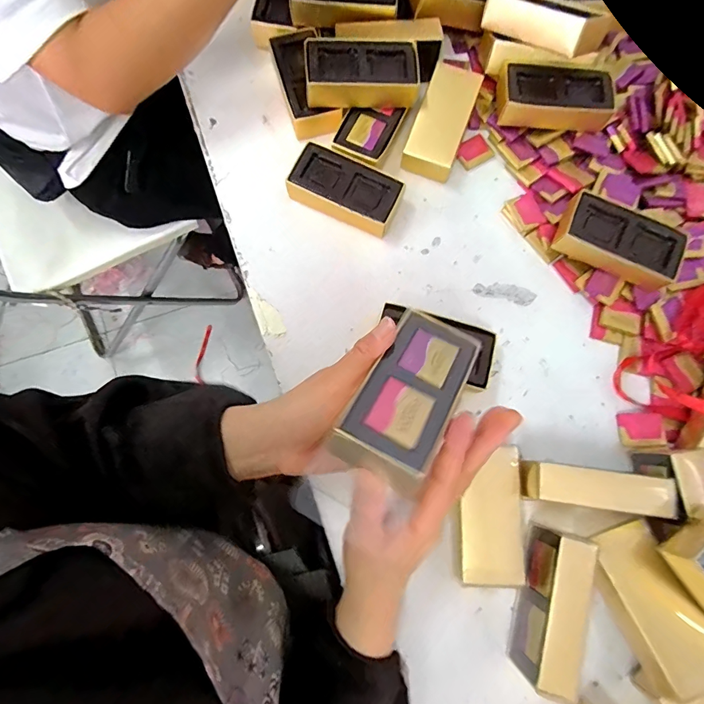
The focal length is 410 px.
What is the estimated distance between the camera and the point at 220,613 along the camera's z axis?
285mm

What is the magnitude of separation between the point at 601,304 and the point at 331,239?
0.960ft

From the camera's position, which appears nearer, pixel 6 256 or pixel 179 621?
pixel 179 621

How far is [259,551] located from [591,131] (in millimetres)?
566

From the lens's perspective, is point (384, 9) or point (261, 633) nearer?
point (261, 633)

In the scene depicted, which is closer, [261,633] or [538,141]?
[261,633]

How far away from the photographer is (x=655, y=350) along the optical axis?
0.42 metres

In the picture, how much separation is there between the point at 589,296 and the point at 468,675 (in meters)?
0.38

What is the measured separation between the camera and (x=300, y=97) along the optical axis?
0.44 meters

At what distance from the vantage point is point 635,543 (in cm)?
36.6

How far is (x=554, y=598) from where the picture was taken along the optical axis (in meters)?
0.32

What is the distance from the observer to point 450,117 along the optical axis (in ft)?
1.44

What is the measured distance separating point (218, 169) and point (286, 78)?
12.9cm

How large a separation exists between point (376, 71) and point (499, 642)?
22.11 inches

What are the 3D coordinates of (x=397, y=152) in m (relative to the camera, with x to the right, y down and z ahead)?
(0.051, -0.222, 0.456)

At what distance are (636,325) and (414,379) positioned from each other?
0.31m

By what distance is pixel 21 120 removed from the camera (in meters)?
0.58

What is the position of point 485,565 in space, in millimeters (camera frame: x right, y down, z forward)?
(114, 182, 350)

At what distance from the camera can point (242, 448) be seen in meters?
0.28

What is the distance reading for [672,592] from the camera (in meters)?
0.34

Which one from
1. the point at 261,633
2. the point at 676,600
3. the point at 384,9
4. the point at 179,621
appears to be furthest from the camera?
the point at 384,9

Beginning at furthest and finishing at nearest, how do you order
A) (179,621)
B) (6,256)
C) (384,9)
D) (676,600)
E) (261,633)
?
(6,256) → (384,9) → (676,600) → (261,633) → (179,621)

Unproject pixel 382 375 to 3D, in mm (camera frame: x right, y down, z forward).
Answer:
(19, 14, 253)
